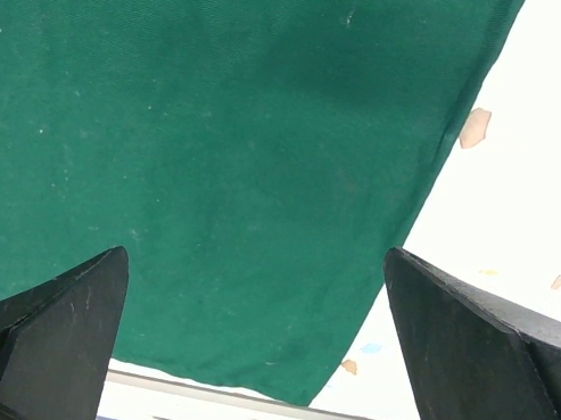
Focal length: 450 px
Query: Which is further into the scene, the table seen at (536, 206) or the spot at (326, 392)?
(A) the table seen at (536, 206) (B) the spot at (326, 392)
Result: (B) the spot at (326, 392)
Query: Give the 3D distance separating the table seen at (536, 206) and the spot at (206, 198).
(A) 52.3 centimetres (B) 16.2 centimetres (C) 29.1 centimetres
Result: (B) 16.2 centimetres
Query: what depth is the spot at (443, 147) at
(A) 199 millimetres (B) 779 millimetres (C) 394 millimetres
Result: (A) 199 millimetres
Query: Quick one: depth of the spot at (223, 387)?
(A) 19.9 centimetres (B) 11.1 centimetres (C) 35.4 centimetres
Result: (C) 35.4 centimetres
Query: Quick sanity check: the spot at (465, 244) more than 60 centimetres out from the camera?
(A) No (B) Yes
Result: (A) No
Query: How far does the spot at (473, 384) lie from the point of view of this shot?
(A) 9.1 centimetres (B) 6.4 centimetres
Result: (A) 9.1 centimetres
